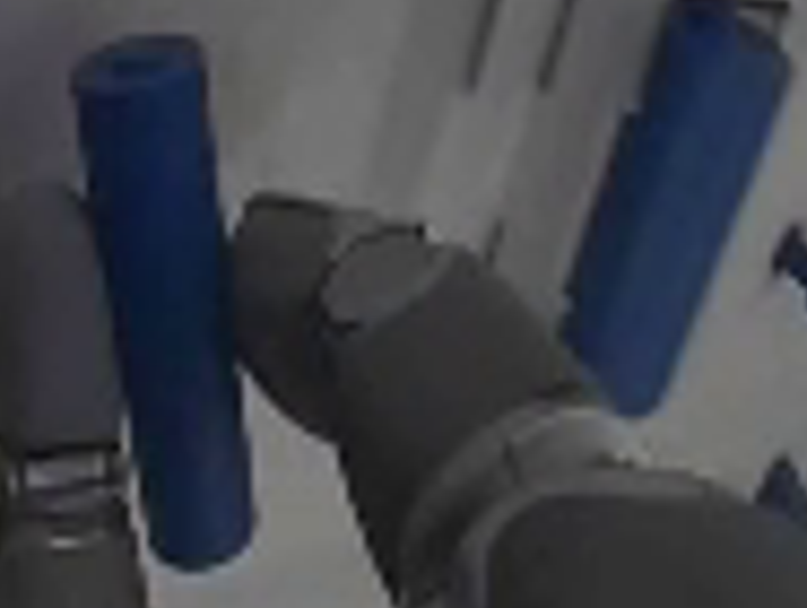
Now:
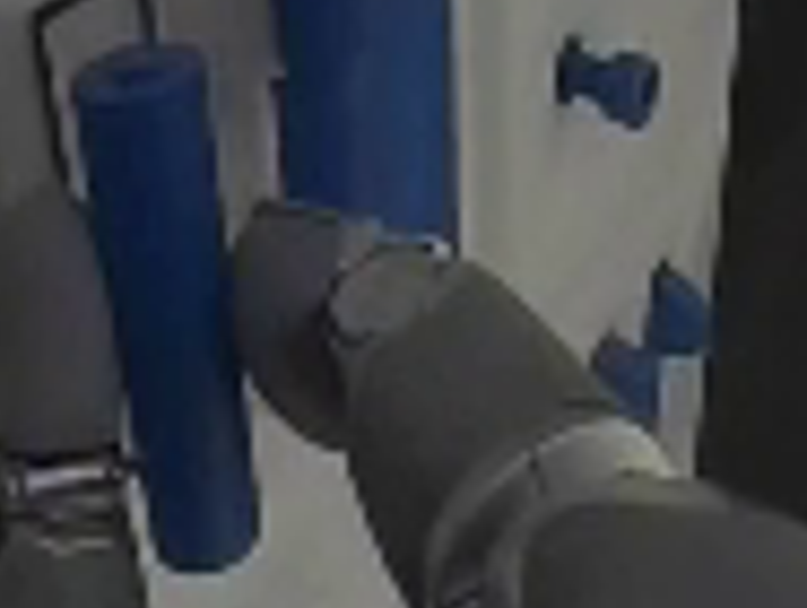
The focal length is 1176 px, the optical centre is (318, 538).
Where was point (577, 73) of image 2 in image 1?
[793, 254]
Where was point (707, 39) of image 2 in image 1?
out of view
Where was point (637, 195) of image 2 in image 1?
out of view
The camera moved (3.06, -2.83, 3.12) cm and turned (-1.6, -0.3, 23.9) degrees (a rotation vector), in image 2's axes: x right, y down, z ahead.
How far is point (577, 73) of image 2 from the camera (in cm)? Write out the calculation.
Match in image 1: (793, 254)
Lens distortion: too large to triangulate
Depth ≈ 24.9 cm
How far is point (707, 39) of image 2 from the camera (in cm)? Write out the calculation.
Match in image 1: out of view, so can't triangulate
Depth ≈ 32.8 cm
